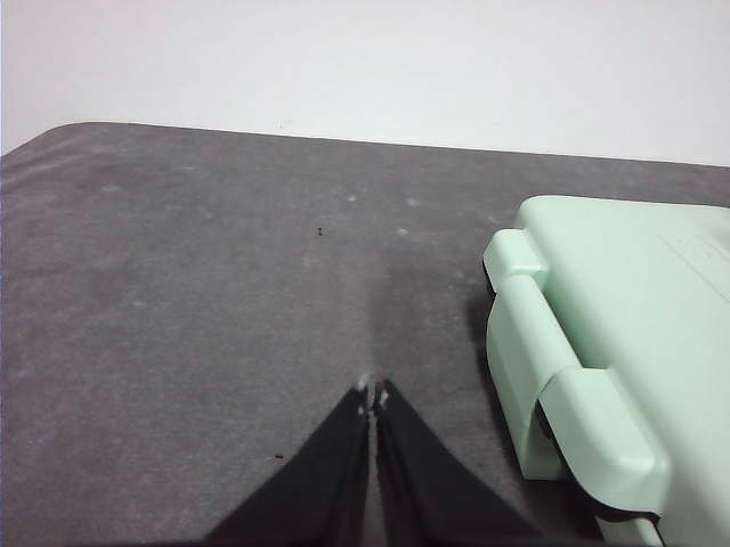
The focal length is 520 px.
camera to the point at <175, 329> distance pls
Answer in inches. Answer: about 13.1 inches
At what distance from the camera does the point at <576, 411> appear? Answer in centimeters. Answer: about 19.4 centimeters
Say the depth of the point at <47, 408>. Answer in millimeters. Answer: about 270 millimeters
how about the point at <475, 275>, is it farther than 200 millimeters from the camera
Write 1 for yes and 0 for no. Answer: 1
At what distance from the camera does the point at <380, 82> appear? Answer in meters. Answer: about 0.658 meters
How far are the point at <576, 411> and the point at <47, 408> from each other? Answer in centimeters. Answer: about 25.7 centimeters
